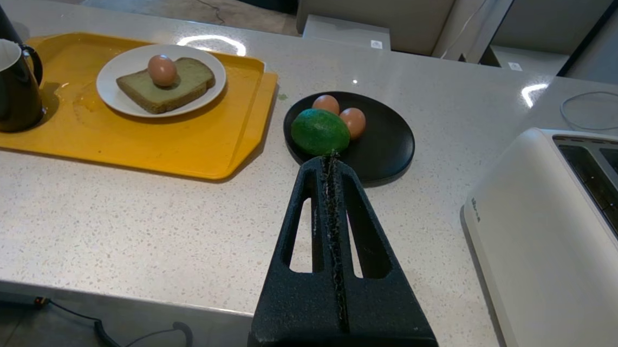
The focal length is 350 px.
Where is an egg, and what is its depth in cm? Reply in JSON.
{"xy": [161, 66], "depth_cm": 53.0}
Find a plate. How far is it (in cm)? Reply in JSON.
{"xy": [130, 61], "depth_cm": 59.1}
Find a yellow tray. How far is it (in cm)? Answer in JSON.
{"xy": [195, 144], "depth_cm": 50.8}
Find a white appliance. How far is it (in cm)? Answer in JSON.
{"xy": [551, 205], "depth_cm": 31.4}
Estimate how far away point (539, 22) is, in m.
1.927
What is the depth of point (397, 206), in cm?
47.1
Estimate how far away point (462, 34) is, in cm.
174.1
